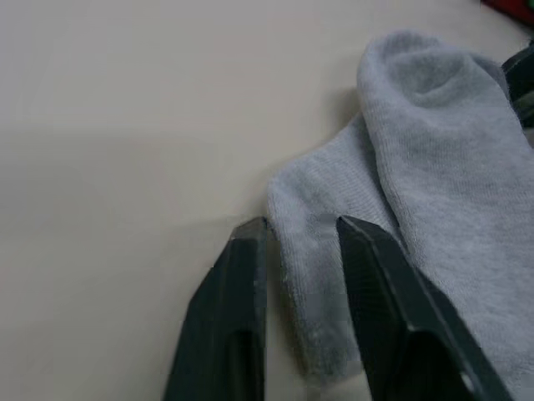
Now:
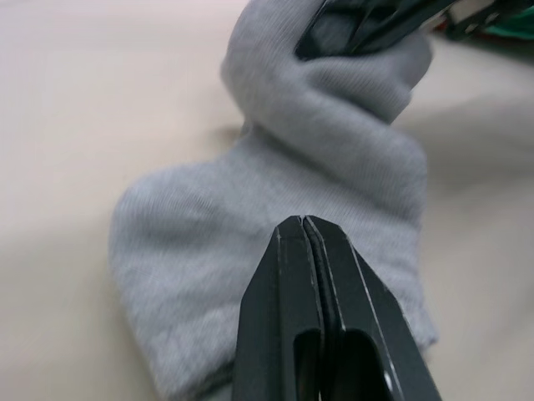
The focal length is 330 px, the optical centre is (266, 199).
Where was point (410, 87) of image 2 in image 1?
moved
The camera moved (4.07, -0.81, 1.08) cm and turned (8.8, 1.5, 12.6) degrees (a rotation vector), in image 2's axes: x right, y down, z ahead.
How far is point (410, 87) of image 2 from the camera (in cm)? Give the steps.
Same point in image 1: it moved, so can't triangulate
Estimated depth: about 13.6 cm
